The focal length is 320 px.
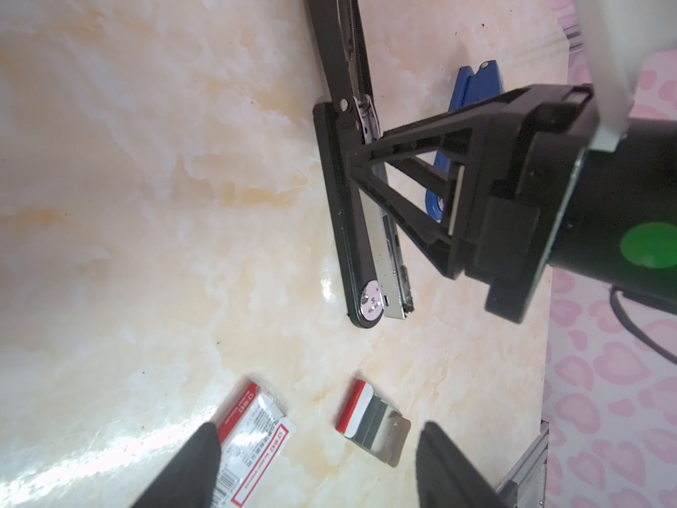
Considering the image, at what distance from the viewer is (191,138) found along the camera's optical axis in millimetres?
152

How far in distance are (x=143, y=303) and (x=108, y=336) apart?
0.02 metres

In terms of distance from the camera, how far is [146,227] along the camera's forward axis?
0.457 ft

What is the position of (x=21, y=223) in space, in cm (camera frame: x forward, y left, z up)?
(11.0, 11.7, 1.0)

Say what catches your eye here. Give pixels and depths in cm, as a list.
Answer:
- small white box [256, 442]: 17.3 cm

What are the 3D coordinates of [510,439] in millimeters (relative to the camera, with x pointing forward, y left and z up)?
(532, -274, -279)

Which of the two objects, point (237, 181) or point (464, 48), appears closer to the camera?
point (237, 181)

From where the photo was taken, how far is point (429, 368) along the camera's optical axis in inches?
12.95

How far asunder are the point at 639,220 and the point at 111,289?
0.20 metres

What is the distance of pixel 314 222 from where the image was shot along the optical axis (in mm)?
211

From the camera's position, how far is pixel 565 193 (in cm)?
9.8

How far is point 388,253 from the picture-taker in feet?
0.73

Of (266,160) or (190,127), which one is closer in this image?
(190,127)

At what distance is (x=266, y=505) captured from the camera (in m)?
0.20

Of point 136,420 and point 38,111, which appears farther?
point 136,420

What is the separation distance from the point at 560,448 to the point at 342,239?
0.76 m

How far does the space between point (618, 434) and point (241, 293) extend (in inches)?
31.40

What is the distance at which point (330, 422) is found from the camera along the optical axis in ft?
0.76
